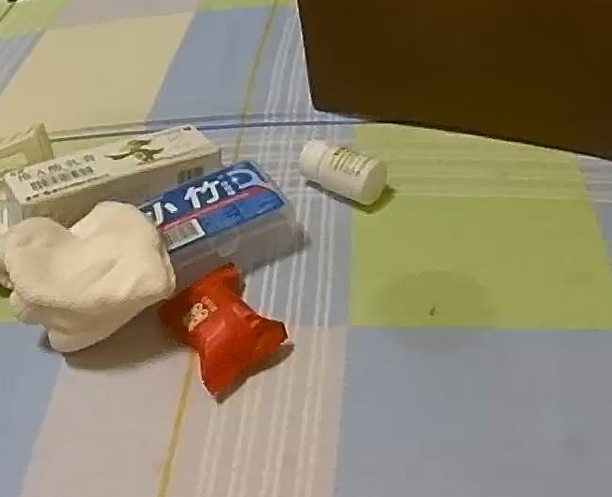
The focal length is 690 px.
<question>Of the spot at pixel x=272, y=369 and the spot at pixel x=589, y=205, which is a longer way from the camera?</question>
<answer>spot at pixel x=589, y=205</answer>
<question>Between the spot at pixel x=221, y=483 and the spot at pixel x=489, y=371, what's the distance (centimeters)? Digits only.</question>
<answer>13.7</answer>
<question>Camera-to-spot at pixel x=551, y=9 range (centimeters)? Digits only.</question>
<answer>36.9</answer>
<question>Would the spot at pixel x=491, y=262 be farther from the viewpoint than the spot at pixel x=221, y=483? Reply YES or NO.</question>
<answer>YES.</answer>
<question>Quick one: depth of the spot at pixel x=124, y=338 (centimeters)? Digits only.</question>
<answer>35.5</answer>
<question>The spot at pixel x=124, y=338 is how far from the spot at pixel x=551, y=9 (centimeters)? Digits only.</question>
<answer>30.1</answer>
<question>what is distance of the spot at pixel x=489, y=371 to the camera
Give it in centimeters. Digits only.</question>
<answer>32.6</answer>
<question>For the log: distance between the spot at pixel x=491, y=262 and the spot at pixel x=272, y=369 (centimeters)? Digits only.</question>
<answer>13.5</answer>
